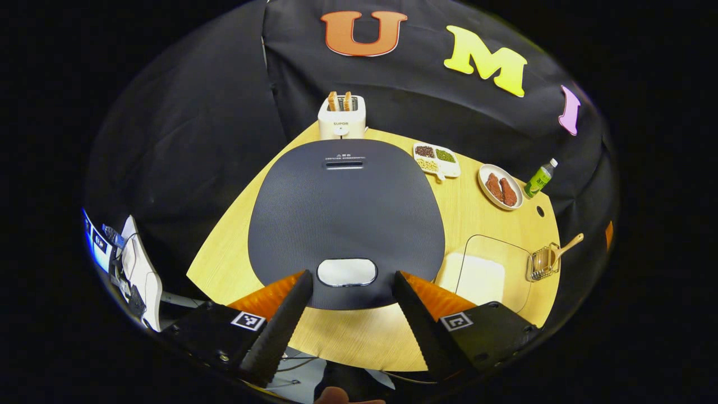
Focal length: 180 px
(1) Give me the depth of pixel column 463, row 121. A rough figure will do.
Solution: About 21in.
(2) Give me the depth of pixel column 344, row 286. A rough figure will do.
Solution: About 5in.
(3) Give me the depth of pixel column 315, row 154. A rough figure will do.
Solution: About 9in.
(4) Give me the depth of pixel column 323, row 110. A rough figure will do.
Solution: About 16in.
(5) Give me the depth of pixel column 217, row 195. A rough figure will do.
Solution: About 26in.
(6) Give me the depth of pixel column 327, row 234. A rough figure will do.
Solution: About 6in.
